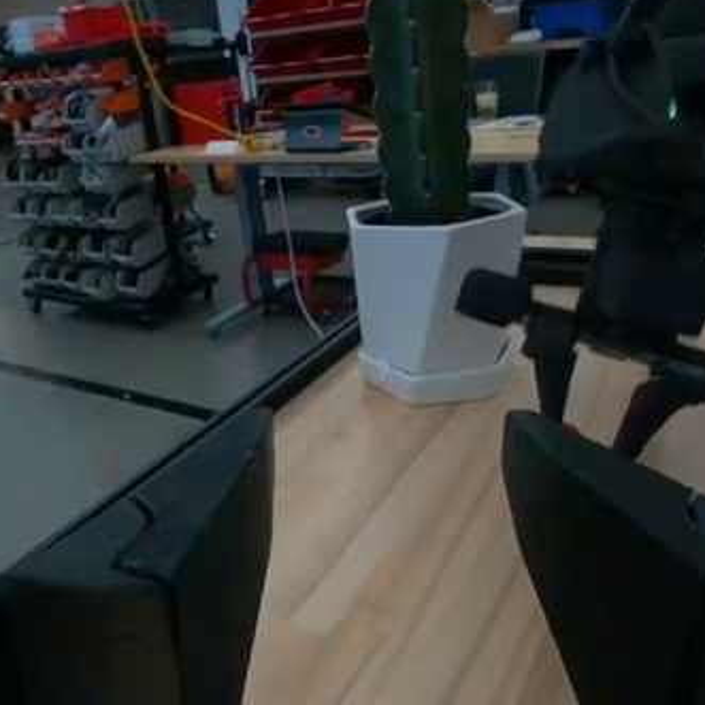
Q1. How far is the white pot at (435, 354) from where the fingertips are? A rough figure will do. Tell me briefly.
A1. My estimate: 0.42m.

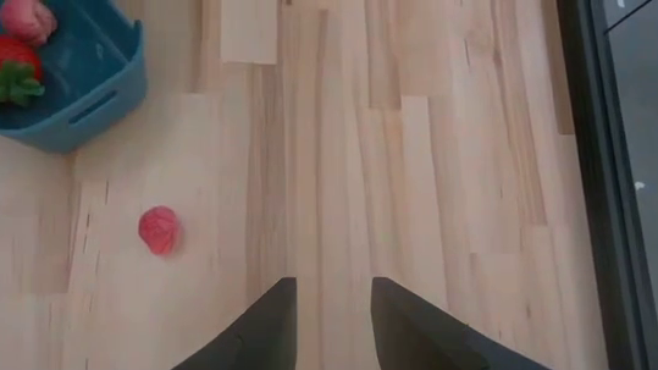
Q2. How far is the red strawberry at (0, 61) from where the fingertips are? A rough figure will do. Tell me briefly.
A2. My estimate: 0.25m.

